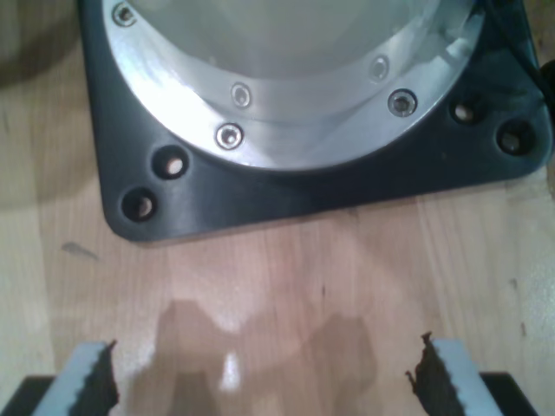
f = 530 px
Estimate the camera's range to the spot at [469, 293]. 16.8 centimeters
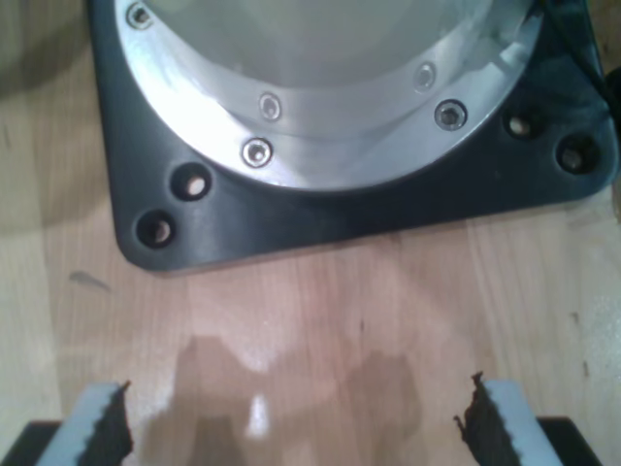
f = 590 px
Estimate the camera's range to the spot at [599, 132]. 16.7 centimeters
